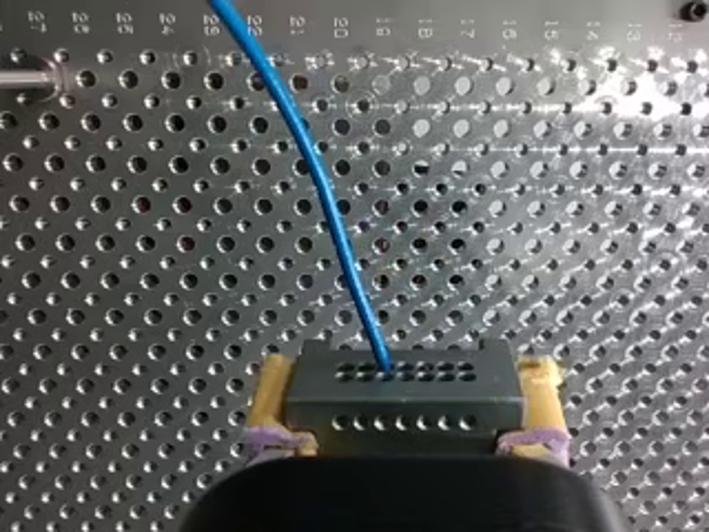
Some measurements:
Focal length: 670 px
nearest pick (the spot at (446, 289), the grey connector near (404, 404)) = the grey connector near (404, 404)
